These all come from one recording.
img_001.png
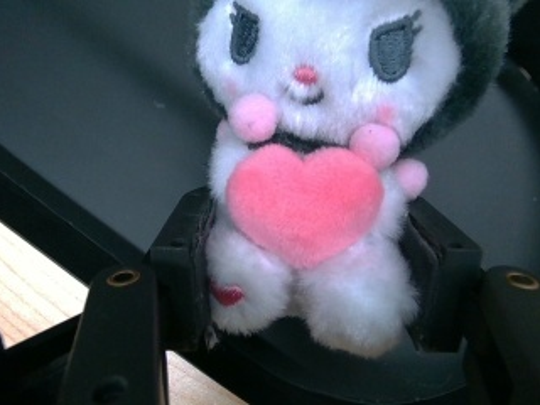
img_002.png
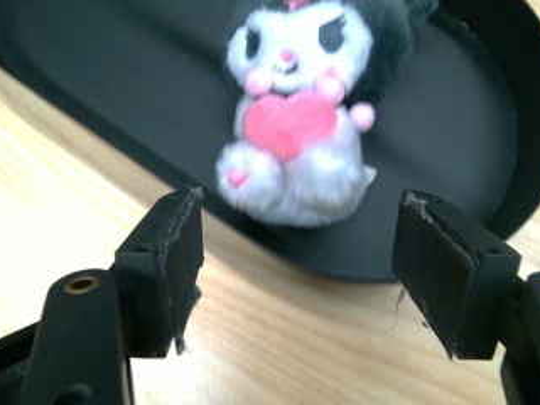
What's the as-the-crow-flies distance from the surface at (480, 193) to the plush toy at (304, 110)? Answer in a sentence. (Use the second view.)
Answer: I get 98 millimeters.
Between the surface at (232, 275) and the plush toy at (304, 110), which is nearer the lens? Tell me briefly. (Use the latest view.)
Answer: Going with the plush toy at (304, 110).
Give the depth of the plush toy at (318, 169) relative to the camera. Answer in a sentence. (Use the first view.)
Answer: The plush toy at (318, 169) sits about 67 millimeters away.
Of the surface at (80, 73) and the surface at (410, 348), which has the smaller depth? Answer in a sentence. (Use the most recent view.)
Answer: The closer one is the surface at (410, 348).
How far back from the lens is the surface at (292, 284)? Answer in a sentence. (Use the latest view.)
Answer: The camera is 161 millimeters from the surface at (292, 284).
